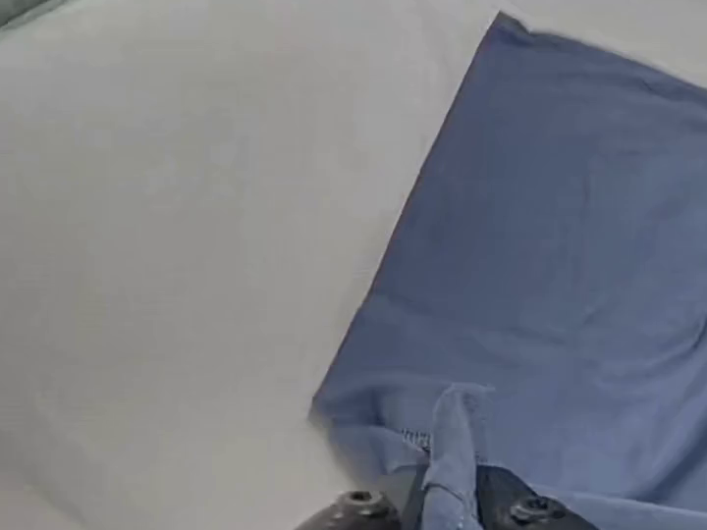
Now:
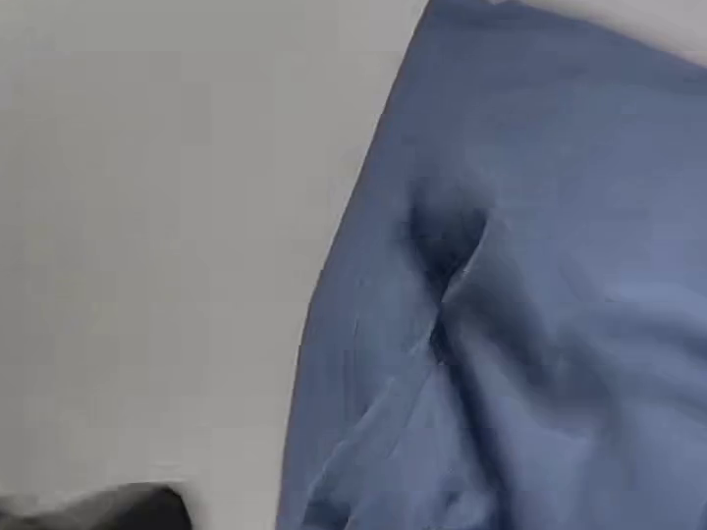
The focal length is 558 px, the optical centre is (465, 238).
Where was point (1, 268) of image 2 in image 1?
[55, 309]
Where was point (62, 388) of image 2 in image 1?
[120, 424]
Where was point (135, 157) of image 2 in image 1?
[184, 218]
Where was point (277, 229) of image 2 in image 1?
[318, 295]
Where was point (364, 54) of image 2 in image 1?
[391, 138]
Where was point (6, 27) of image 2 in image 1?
[46, 72]
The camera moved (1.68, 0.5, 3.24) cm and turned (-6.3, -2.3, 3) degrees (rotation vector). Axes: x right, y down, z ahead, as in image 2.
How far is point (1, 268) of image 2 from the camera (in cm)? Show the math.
In image 1: (55, 309)
Lens distortion: too large to triangulate
Depth by eye ≈ 16.2 cm
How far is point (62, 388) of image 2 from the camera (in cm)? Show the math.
In image 1: (120, 424)
Lens distortion: too large to triangulate
Depth by eye ≈ 14.2 cm
